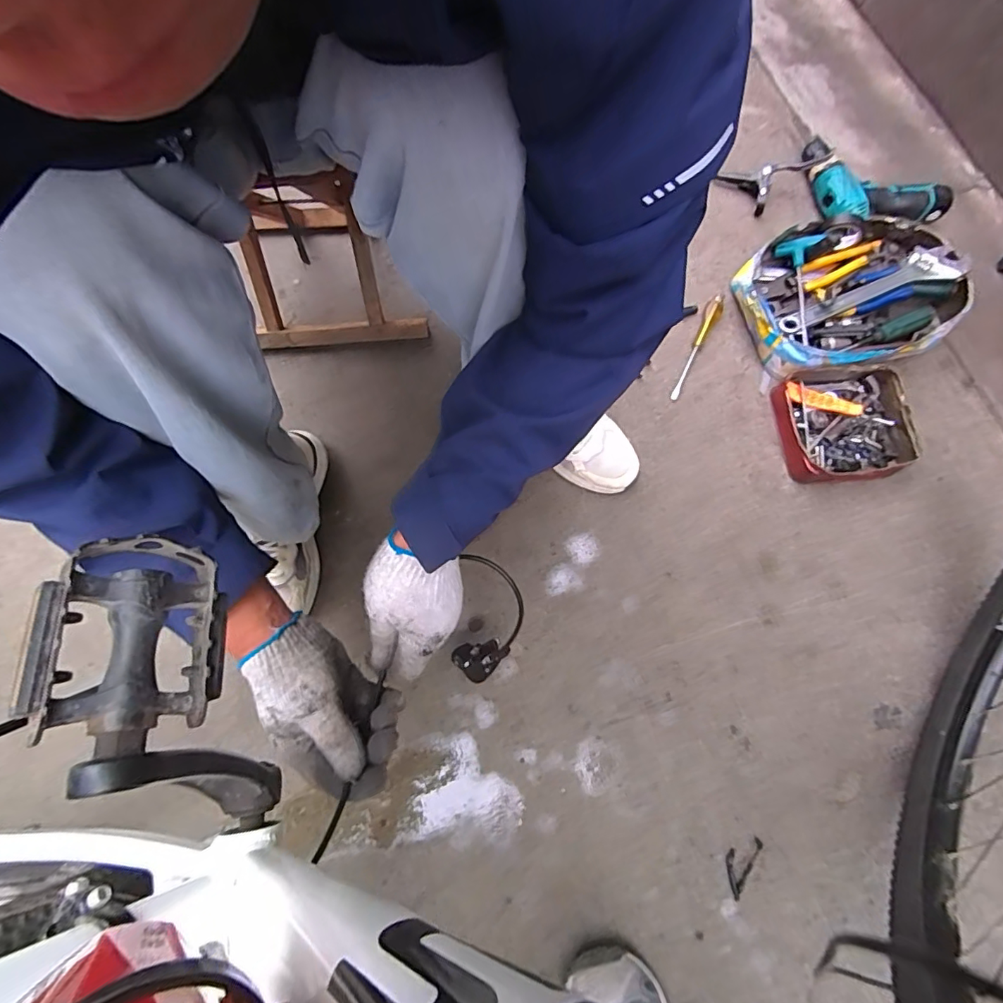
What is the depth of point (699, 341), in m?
0.755
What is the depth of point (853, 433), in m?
0.689
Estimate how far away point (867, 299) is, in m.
0.715
